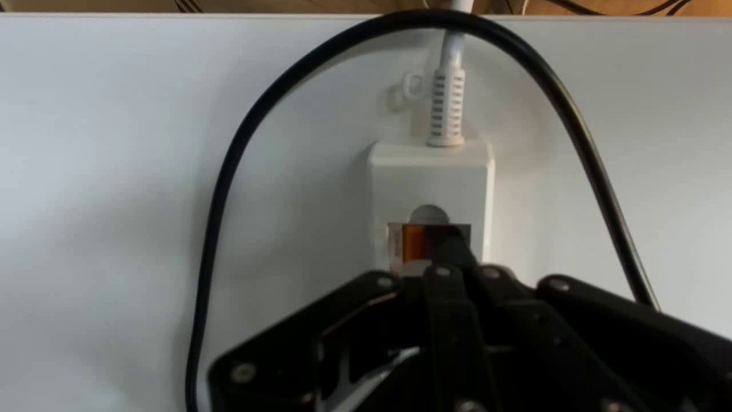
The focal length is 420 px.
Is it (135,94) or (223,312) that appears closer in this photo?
(135,94)

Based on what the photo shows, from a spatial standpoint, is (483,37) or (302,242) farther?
(302,242)

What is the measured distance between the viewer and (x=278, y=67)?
191 millimetres

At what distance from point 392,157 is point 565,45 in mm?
84

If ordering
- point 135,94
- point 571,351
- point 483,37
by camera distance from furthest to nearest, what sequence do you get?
point 135,94 → point 483,37 → point 571,351

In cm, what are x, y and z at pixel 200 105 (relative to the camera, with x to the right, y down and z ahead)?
(-8.1, -5.0, 20.4)

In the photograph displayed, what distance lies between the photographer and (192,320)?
254 mm

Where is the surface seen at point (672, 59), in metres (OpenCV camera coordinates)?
(0.119, -0.058, 0.165)

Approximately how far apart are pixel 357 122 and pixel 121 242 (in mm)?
156

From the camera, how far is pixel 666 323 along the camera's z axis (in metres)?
0.104

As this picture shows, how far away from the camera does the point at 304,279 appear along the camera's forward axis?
0.754 ft

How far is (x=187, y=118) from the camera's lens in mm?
207

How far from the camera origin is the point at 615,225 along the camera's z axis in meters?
0.168

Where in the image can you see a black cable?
(229, 166)

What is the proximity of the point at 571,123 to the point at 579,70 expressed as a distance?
0.026m

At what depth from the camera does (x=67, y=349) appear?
0.921 feet

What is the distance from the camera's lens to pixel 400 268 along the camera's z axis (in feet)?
0.585

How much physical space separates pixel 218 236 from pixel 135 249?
0.054 m

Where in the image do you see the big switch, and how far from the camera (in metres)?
(413, 244), 0.171 metres
